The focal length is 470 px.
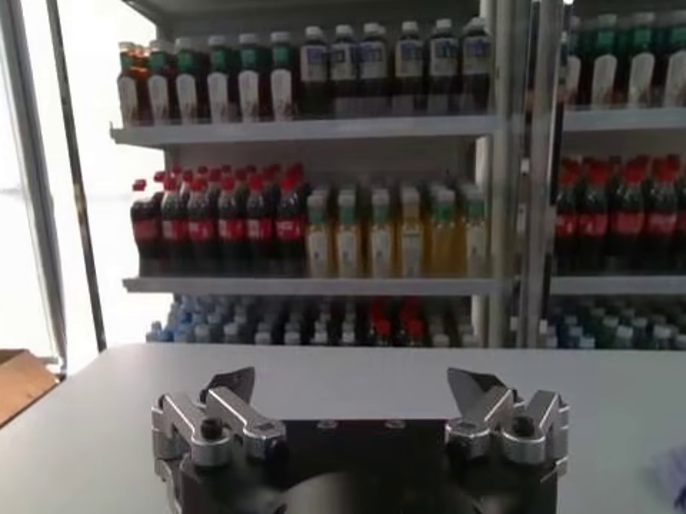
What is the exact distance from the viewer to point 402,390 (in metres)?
0.482

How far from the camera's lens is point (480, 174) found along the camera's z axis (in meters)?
1.349

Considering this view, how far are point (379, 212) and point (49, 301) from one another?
153.9 cm

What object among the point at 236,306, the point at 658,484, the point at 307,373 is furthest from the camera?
the point at 236,306

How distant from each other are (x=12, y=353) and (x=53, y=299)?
36.6 centimetres

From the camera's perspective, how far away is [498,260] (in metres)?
1.066

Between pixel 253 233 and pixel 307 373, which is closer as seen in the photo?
pixel 307 373

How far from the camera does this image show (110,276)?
71.89 inches

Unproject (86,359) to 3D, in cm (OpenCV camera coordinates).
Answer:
(-110.9, 44.1, 197.6)

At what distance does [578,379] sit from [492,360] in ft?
0.286

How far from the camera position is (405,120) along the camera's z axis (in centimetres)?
103.0

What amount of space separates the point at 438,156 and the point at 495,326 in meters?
0.537

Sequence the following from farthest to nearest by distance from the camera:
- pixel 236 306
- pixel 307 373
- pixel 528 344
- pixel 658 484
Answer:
pixel 236 306
pixel 528 344
pixel 307 373
pixel 658 484

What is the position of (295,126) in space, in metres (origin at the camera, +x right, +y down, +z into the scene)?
(-0.107, -0.290, 1.048)

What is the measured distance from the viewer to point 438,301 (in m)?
1.324

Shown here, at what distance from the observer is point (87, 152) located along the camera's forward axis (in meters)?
1.707

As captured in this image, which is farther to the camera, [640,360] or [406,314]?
[406,314]

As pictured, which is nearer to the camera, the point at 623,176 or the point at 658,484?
the point at 658,484

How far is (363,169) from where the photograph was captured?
1.392 metres

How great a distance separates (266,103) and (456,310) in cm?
73.2

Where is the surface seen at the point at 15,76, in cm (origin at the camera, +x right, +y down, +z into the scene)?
(-119.5, -65.8, 166.1)

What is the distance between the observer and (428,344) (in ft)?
3.854

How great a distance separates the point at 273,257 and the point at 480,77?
616 millimetres
